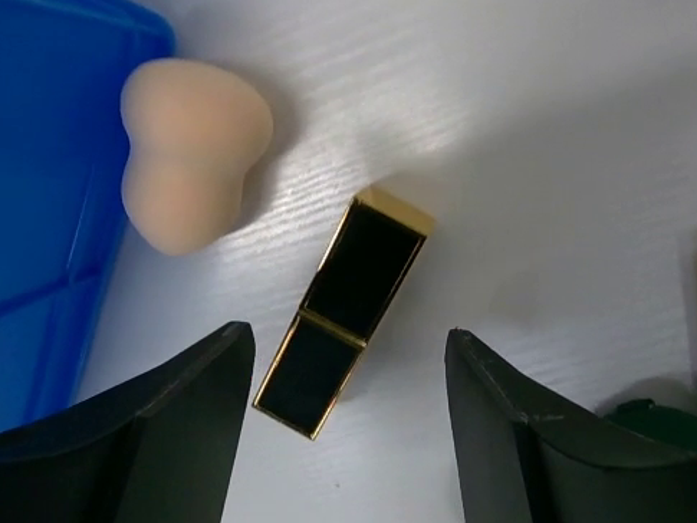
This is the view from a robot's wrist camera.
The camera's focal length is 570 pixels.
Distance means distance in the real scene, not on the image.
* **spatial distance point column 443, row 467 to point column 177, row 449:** 115 mm
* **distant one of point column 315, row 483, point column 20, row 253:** Point column 315, row 483
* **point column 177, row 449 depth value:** 97 mm
